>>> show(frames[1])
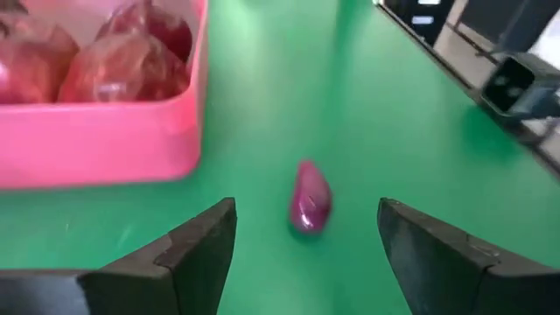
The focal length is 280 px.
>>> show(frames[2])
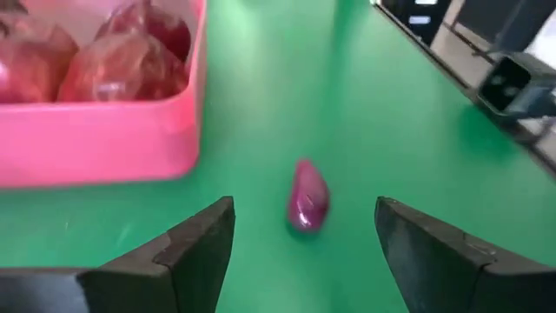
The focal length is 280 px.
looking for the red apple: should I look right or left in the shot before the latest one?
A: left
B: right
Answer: A: left
